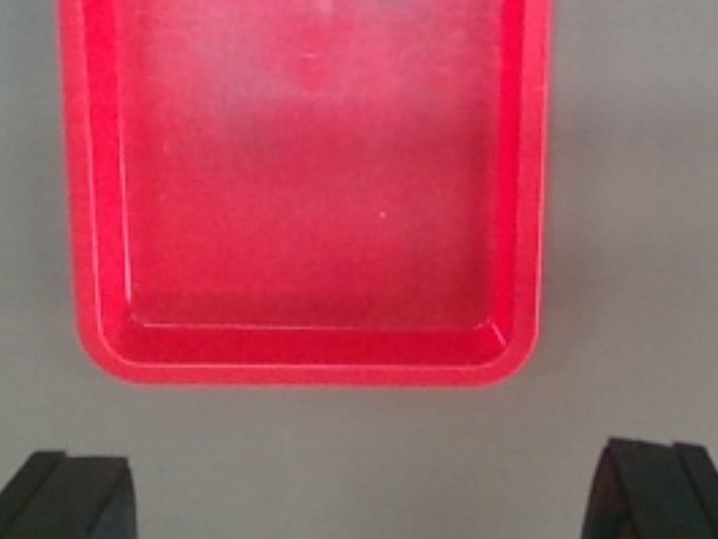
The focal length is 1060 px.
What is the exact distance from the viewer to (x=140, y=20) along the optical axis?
59.1 centimetres

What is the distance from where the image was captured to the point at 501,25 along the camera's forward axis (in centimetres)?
57.8

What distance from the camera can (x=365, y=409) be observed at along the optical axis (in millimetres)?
663

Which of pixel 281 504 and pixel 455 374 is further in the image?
pixel 281 504

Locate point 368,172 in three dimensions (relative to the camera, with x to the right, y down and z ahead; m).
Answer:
(0.006, -0.057, 0.612)

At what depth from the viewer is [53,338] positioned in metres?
0.66

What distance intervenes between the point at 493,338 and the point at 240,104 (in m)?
0.20

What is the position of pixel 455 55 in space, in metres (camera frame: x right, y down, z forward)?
(0.055, -0.121, 0.587)

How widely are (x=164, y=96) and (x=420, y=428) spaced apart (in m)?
0.25

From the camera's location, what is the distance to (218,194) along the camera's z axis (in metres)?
0.62

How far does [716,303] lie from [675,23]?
0.565ft

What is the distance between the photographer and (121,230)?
24.59 inches

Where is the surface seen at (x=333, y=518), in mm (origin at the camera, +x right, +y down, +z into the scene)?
(-15, 154, 689)

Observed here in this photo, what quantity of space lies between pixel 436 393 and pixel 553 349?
0.250 ft

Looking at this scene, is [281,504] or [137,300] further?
[281,504]

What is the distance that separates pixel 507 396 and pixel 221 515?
19.6 centimetres

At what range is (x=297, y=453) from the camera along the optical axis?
67.5 centimetres

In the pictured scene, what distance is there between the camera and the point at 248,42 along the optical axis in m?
0.59

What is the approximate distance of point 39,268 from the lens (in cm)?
64.5

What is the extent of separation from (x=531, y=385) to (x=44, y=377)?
29.7cm

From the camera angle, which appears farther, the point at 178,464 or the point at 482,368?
the point at 178,464
